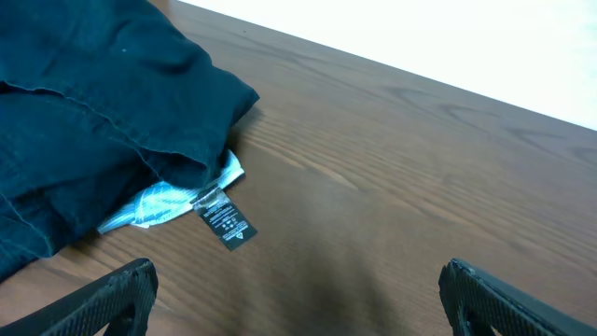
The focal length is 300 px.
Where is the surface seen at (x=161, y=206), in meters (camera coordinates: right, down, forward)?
(-0.120, 0.033, 0.259)

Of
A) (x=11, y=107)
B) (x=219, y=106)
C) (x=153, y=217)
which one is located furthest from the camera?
(x=219, y=106)

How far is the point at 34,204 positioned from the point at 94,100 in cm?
7.8

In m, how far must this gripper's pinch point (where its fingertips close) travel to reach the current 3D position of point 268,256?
0.166

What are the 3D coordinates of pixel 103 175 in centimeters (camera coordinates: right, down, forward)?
(-13.9, 0.4, 21.1)

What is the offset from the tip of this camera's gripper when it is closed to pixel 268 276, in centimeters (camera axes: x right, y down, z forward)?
(-2.5, 5.2, 14.6)

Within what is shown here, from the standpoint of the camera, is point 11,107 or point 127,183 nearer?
point 11,107

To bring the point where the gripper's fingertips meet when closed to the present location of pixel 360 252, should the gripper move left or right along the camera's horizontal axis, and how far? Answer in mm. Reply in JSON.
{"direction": "right", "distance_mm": 54}

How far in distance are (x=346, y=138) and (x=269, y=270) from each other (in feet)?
0.672

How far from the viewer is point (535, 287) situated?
0.272 metres

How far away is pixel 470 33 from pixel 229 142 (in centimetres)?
44.2

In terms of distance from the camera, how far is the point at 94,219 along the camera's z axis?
22.0 centimetres

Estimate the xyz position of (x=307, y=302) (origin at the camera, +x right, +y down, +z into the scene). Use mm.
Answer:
(5, 102, 231)

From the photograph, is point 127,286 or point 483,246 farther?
point 483,246

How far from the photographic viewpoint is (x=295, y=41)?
58.7cm

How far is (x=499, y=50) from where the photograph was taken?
0.502 metres

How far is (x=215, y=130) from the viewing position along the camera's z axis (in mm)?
259

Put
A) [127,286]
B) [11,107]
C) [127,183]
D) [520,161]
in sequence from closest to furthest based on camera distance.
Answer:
[127,286] < [11,107] < [127,183] < [520,161]

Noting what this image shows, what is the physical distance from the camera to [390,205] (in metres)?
0.317

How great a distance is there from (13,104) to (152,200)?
11.0 centimetres

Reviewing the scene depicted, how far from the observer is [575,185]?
0.395 m

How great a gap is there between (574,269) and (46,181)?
1.474 ft

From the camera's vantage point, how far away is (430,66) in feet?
1.824

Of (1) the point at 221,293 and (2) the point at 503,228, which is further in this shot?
(2) the point at 503,228

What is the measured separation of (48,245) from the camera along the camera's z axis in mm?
191

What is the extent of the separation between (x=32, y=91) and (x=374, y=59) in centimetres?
52.2

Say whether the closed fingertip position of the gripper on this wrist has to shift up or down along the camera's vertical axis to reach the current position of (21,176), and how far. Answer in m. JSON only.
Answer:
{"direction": "up", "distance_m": 0.029}
